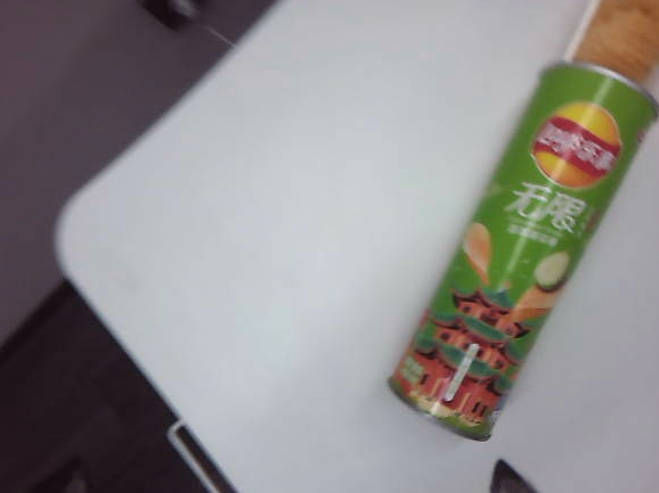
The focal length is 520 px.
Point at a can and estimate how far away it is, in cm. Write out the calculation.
Position in the image: (586, 118)
Opposite edges: (431, 416), (611, 71)
Size in the image = sqrt((611 - 431)**2 + (416 - 71)**2) = 389 px
Real size ~ 20.4 cm
Distance from the camera = focal length * real size / size in the image = 520 * 20.4 / 389 = 27.3 cm
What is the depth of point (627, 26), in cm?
27.5
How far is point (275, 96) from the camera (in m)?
0.38
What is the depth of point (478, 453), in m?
0.35
